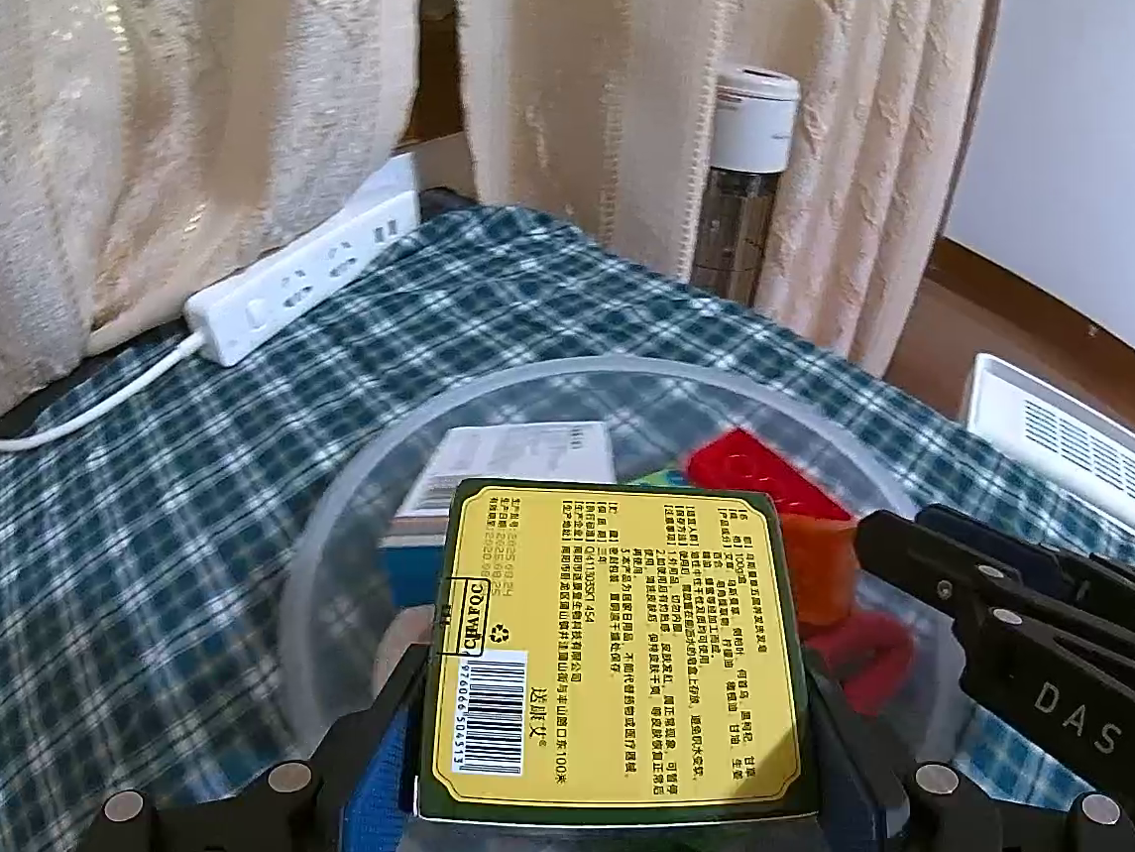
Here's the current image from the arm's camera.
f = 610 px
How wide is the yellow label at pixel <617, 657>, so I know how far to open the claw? 6 cm
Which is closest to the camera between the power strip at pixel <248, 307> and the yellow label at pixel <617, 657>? the yellow label
